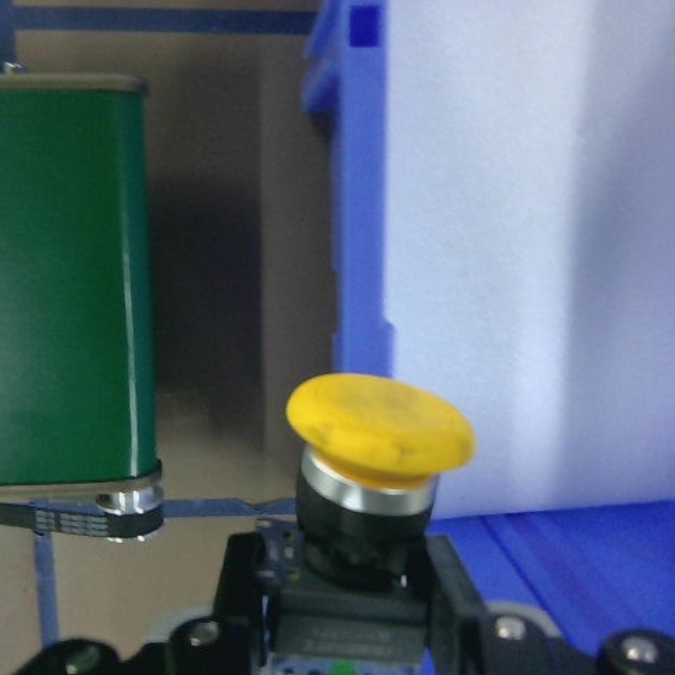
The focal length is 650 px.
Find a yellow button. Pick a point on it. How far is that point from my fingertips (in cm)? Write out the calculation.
Where the fingertips would meet: at (337, 573), depth ≈ 16.0 cm
Yellow button: at (388, 435), depth ≈ 13.8 cm
Forward = object depth - fingertip depth = 13.8 - 16.0 = -2.2 cm
Right of the fingertips ≈ 0.9 cm
Down from the fingertips ≈ -3.7 cm
Distance = sqrt(forward^2 + right^2 + down^2) = sqrt((-2.2)^2 + 0.9^2 + (-3.7)^2) = 4.4 cm
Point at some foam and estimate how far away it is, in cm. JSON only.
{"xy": [560, 130], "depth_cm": 28.3}
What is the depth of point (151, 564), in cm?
35.2
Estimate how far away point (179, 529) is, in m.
0.35
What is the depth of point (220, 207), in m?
0.31
